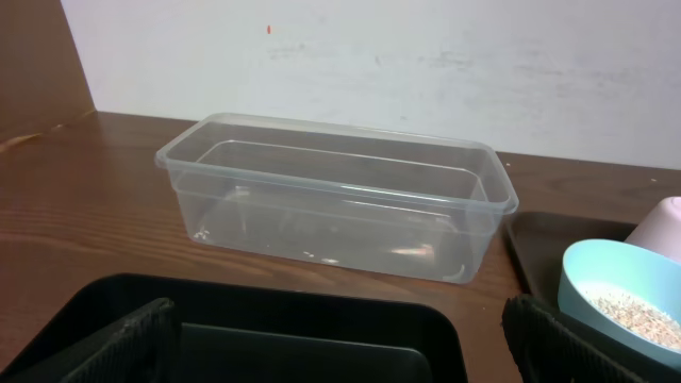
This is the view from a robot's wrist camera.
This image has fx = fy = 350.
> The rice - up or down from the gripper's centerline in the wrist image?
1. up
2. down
2
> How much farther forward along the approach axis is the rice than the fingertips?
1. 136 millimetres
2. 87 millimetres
1
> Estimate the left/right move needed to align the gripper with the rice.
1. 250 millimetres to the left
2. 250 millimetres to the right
2
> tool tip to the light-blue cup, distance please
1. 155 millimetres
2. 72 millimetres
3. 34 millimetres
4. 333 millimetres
4
